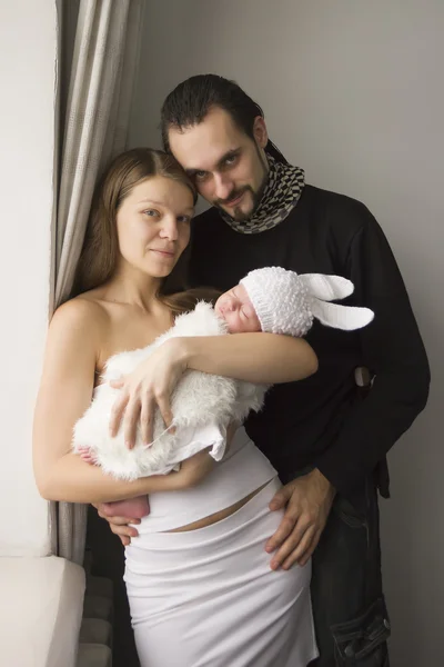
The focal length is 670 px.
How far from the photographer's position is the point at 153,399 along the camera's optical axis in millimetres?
1308

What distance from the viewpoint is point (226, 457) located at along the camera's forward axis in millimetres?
1507

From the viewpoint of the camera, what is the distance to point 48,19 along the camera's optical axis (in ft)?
4.82

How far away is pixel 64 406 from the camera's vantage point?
1.41m

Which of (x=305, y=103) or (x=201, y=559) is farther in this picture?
(x=305, y=103)

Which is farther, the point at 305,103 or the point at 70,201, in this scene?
the point at 305,103

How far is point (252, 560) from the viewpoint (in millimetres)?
1485

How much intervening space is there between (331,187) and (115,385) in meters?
1.17

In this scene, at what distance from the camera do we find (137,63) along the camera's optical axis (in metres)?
1.68

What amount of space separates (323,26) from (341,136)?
1.13 ft

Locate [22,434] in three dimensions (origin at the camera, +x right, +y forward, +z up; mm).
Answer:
(-455, 1535, -229)

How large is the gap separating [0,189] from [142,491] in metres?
0.73

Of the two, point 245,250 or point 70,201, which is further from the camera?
point 245,250

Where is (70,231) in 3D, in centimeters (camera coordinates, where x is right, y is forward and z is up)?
(-35, 153, 23)

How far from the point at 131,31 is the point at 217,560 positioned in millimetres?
1248

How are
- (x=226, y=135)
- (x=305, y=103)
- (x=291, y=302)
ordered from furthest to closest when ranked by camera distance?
(x=305, y=103) > (x=226, y=135) > (x=291, y=302)

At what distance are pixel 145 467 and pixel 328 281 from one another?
57 cm

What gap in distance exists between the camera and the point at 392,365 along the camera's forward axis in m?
1.75

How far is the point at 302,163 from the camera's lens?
7.22ft

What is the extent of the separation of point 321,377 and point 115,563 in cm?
93

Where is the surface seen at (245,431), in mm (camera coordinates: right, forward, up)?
(62, 1737, -254)

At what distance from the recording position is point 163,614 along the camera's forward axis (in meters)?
1.44

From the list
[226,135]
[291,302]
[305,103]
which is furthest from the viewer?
[305,103]
